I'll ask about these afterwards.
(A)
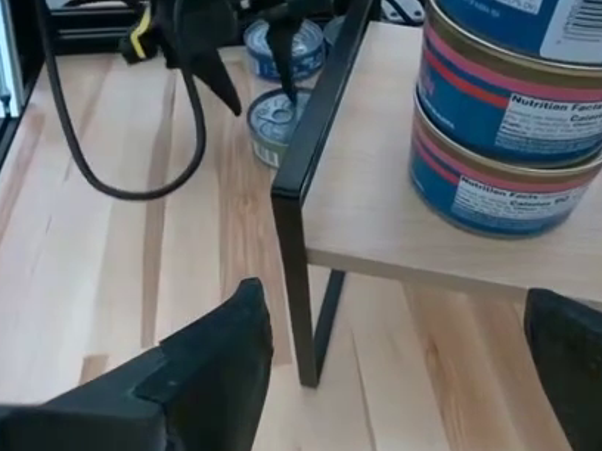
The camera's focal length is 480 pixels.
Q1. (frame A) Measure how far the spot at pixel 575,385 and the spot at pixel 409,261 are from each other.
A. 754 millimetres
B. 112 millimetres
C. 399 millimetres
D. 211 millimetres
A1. B

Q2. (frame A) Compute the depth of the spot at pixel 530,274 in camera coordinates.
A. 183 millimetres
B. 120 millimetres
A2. A

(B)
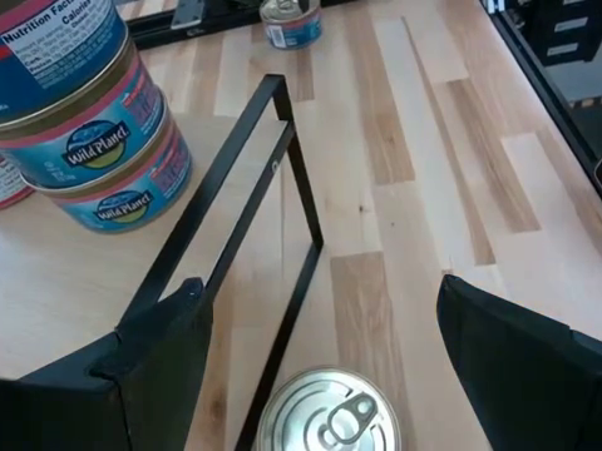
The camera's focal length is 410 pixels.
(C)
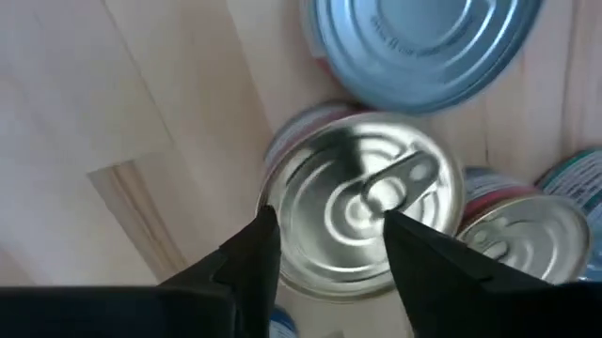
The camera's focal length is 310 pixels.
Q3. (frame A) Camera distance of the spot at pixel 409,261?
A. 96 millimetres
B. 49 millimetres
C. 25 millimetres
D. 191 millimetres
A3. D

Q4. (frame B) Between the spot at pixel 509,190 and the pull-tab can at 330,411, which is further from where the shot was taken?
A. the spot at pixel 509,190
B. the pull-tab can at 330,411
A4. A

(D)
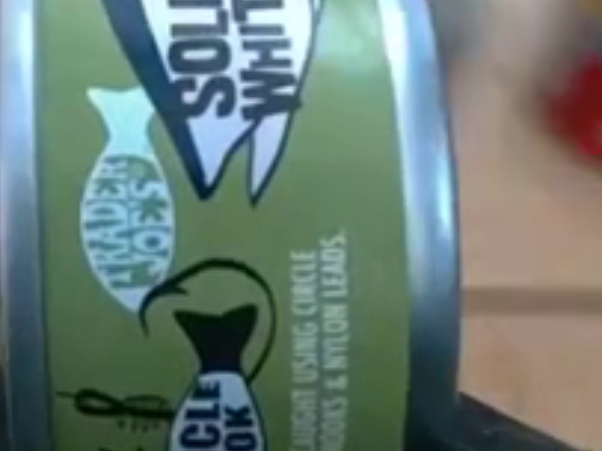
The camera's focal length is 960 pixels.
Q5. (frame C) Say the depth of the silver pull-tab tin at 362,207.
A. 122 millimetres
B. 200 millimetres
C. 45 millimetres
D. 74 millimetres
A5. A

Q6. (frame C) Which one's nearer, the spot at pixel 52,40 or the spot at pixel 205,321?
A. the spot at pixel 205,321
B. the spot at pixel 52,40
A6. A

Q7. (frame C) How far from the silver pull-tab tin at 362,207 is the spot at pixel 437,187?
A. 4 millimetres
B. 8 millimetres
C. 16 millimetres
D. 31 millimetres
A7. D

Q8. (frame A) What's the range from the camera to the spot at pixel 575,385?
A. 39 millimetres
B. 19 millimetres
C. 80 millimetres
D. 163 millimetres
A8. C

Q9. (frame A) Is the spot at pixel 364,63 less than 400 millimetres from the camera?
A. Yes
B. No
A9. A

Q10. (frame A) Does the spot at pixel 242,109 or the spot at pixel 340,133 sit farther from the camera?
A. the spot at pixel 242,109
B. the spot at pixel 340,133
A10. A

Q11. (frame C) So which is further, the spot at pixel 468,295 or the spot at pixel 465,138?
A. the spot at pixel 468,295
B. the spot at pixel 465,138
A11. B

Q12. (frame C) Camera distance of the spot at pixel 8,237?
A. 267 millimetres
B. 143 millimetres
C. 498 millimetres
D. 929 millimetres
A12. B

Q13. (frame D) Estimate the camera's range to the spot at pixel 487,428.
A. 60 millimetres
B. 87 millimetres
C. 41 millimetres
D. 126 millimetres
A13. B

